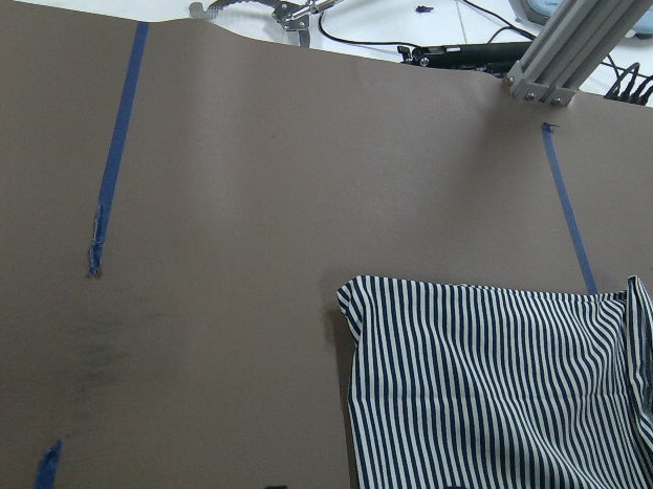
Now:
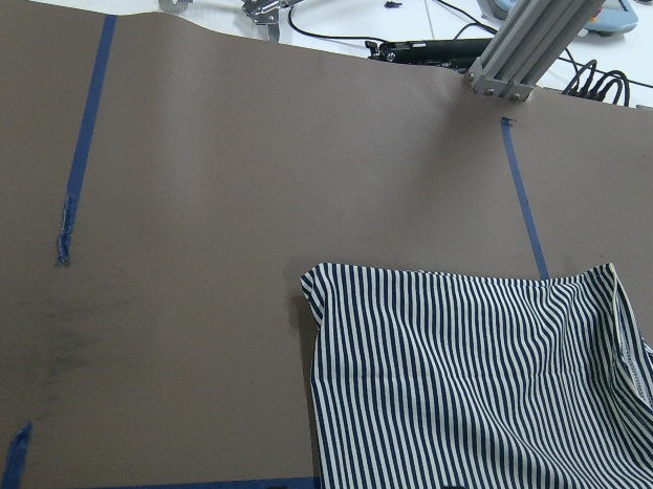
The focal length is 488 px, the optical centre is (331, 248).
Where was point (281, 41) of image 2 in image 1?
[312, 47]
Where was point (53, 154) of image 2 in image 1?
[85, 162]
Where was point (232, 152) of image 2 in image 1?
[265, 160]
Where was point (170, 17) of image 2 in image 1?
[201, 23]
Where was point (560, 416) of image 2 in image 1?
[614, 441]
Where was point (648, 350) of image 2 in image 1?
out of view
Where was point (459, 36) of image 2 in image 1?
[493, 40]
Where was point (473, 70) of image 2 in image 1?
[512, 74]
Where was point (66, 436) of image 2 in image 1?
[96, 456]
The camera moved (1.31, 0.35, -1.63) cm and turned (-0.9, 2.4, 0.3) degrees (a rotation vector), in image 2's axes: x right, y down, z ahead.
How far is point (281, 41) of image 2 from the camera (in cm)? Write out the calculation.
In image 1: (312, 47)
Lens distortion: small
Without the rotation = (312, 47) rotated by (0.9, -2.4, -0.3) degrees = (290, 38)
Disparity in x = 290 - 281 = 9 px, too small to triangulate
Estimated depth ≈ 64.5 cm
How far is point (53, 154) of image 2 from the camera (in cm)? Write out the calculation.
In image 1: (85, 162)
Lens distortion: small
Without the rotation = (85, 162) rotated by (0.9, -2.4, -0.3) degrees = (58, 153)
Disparity in x = 58 - 53 = 5 px, too small to triangulate
Estimated depth ≈ 37.4 cm
